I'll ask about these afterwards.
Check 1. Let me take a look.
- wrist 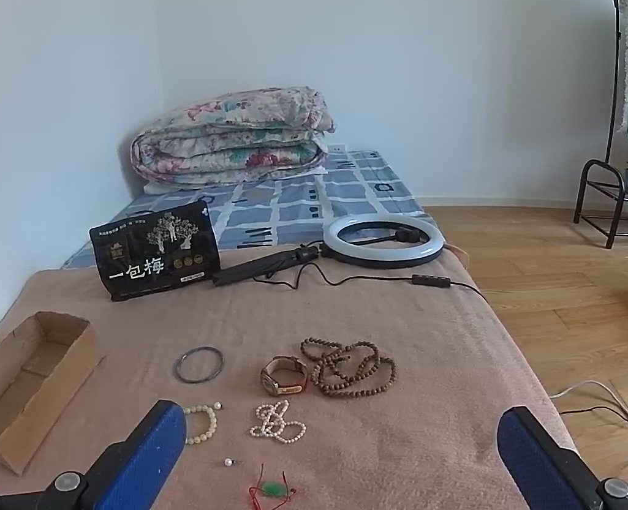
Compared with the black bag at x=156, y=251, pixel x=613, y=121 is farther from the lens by 64.7 cm.
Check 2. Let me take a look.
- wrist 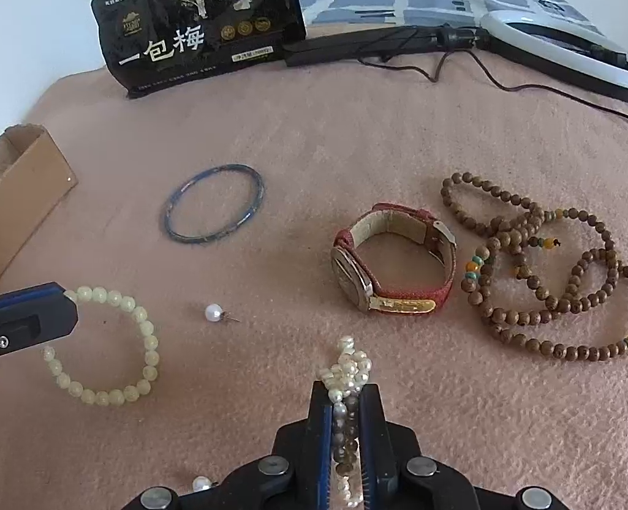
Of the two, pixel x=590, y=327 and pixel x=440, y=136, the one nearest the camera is pixel x=590, y=327.
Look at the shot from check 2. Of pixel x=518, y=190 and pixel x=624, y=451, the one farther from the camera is pixel x=518, y=190.
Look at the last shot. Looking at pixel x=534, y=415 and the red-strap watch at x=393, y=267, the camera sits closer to pixel x=534, y=415.
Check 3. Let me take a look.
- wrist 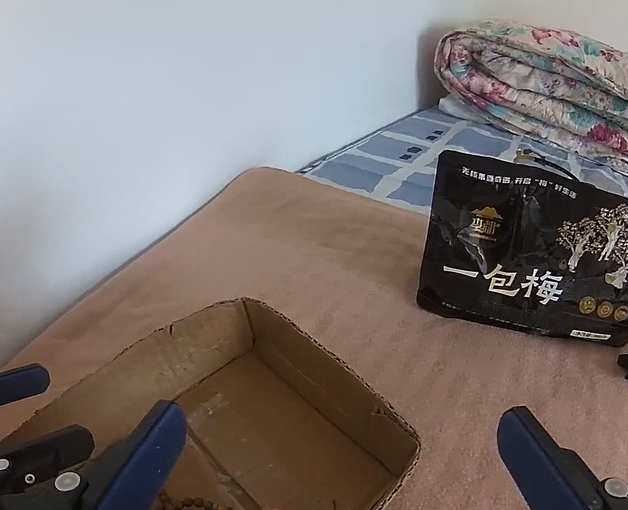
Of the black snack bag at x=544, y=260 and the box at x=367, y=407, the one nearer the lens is the box.
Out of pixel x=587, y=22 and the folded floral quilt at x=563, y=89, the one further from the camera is pixel x=587, y=22.
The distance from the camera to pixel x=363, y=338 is 31.5 cm.
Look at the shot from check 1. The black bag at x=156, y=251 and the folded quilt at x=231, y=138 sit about 75.6 cm from each other.
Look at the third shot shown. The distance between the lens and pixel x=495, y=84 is 81.9 cm.
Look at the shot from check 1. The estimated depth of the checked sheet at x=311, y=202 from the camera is 110.7 cm.
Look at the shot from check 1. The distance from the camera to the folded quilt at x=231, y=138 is 129.8 cm.
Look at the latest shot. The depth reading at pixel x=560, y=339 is 30.0 cm.
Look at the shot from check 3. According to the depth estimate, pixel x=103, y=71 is 31.3 cm from the camera.
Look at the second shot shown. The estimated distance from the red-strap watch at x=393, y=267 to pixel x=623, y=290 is 13.2 cm.
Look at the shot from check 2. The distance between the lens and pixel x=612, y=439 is 11.1 cm.
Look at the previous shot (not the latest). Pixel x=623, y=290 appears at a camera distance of 15.3 cm.
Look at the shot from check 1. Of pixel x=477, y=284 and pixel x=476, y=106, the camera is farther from pixel x=476, y=106.
